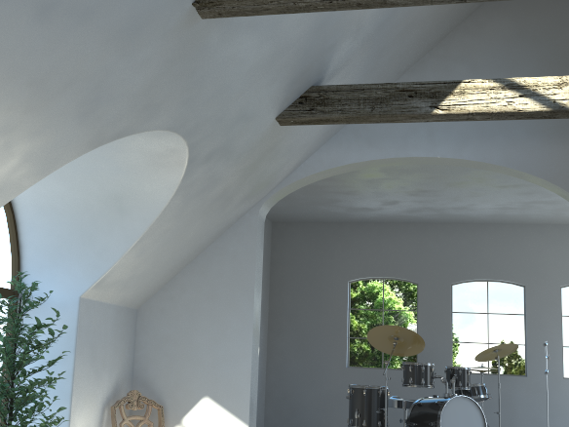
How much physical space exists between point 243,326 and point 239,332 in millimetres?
64

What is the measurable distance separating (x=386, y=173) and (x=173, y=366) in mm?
3297

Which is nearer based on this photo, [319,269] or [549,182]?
[549,182]

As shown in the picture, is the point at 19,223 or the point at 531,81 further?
the point at 19,223

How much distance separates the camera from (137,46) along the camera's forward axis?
13.5ft

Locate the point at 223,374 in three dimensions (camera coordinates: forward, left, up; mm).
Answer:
(7088, 501, -1316)

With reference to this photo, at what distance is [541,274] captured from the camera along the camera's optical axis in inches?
463

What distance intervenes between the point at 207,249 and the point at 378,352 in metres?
5.40

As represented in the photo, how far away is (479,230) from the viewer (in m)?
12.0

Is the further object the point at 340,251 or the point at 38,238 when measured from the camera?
the point at 340,251

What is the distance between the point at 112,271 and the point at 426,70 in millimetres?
3061

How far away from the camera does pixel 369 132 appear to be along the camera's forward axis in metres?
7.21

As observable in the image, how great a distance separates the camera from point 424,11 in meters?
6.42

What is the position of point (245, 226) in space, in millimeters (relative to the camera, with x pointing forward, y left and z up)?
(7277, 334, -110)

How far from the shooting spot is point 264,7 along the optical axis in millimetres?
4189

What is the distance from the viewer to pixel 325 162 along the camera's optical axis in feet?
23.8

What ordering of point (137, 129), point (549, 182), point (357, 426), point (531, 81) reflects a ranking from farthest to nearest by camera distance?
point (357, 426)
point (549, 182)
point (531, 81)
point (137, 129)

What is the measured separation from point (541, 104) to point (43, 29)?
11.3 ft

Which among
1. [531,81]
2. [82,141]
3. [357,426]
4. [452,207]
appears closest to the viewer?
[82,141]

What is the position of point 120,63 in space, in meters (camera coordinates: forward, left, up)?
(4.14, 0.80, 0.73)

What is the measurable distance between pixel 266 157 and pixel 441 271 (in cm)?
602

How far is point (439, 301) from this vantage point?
39.2 ft

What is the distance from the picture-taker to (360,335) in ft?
39.9
